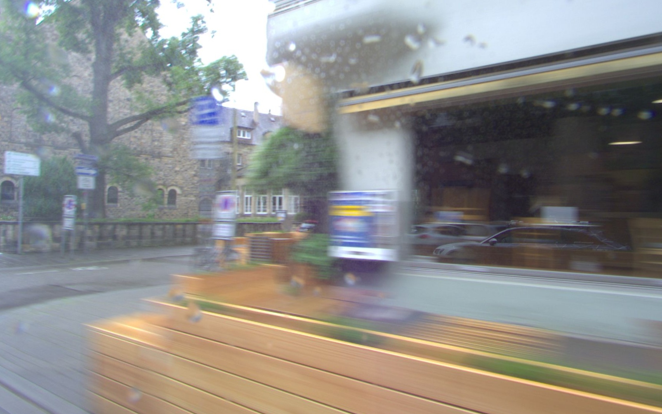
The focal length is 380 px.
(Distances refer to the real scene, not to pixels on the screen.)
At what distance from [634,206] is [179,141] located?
3446 cm

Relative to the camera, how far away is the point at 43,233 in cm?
1438

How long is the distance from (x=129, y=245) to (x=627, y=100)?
60.5ft

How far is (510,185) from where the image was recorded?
567 inches

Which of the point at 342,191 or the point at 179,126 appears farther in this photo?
the point at 179,126

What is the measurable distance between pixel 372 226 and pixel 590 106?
20.8 ft

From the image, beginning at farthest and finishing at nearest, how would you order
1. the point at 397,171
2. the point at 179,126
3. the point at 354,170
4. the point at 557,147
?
1. the point at 179,126
2. the point at 557,147
3. the point at 354,170
4. the point at 397,171

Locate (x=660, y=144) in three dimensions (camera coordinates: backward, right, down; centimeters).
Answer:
(-933, 800, -145)

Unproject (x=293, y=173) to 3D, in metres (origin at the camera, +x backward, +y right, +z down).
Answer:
(-6.61, -0.65, -0.56)

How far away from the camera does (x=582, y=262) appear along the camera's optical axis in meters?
7.40

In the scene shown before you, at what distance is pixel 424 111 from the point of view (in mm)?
5996

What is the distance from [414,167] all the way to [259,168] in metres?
3.17

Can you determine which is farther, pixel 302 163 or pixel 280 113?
pixel 302 163

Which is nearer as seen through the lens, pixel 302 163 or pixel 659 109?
pixel 302 163

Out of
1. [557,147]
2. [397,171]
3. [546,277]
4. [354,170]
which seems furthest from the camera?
[557,147]

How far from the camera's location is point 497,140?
1109cm

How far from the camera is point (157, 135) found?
3399cm

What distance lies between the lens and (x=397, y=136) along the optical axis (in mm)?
5975

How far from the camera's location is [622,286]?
4.49 meters

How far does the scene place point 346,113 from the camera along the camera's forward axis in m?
6.12

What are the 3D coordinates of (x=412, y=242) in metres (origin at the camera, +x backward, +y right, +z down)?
(-6.12, 1.30, 0.55)

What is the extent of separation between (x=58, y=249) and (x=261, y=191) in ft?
37.6

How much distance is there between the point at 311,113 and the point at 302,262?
7.63 ft
